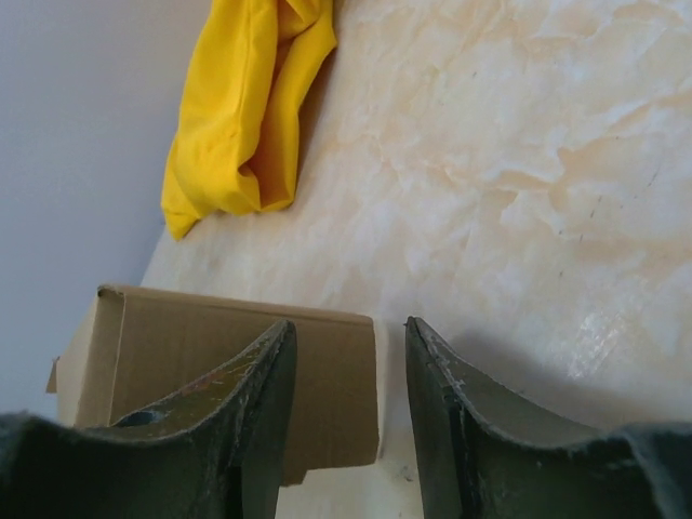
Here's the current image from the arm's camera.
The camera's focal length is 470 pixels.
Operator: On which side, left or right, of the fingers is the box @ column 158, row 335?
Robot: Left.
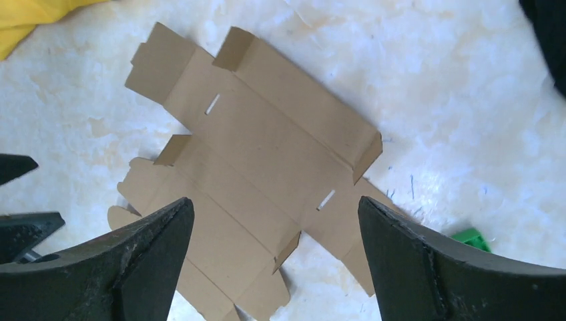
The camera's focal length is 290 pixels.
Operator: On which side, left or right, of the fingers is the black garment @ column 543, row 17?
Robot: Right.
